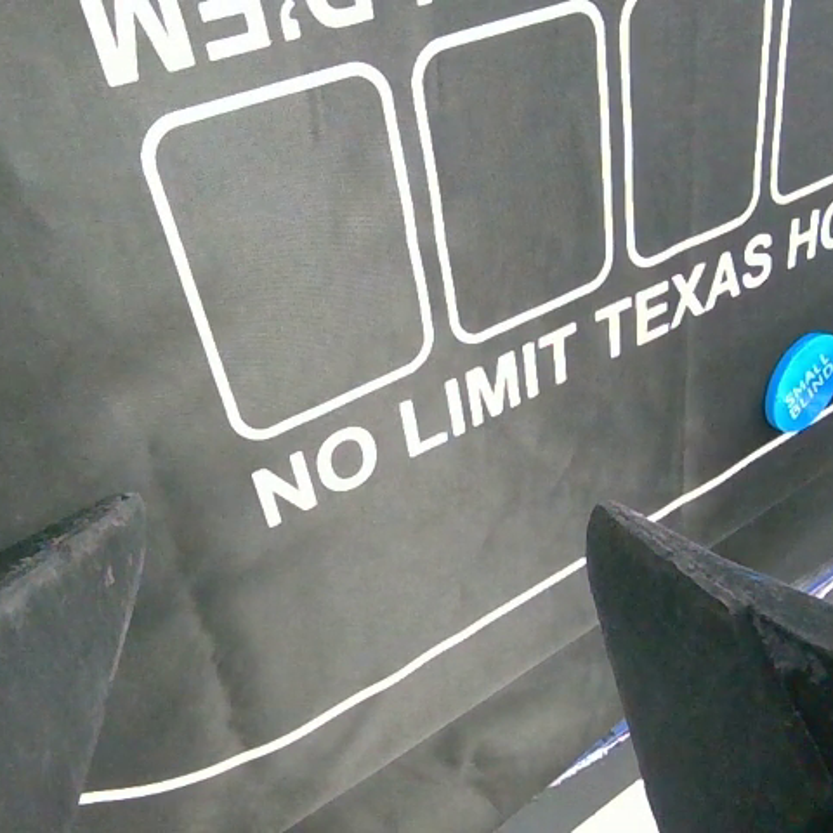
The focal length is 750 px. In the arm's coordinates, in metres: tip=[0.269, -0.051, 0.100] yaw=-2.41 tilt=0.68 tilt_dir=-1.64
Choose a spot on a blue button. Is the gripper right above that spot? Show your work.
Blue button: pixel (807, 372)
Where the gripper would land: (221, 383)
Error right in the picture ≈ 0.283 m
Error up in the picture ≈ -0.046 m
Picture right, in the arm's axes = (cos(yaw), sin(yaw)) = (cos(-2.41), sin(-2.41)) = (-0.744, -0.668)
Picture up, in the arm's axes = (-sin(yaw), cos(yaw)) = (0.668, -0.744)
Move = error right · picture right + error up · picture up = 0.283 · (-0.744, -0.668) + (-0.046) · (0.668, -0.744) = (-0.241, -0.155) m
New position = tip + move = (0.269, -0.051) + (-0.241, -0.155) = (0.028, -0.206) m
Distance to move = √((-0.241)² + (-0.155)²) = 0.287 m
Lined up (within 0.02 m)? 0.287 ≥ 0.02, so no
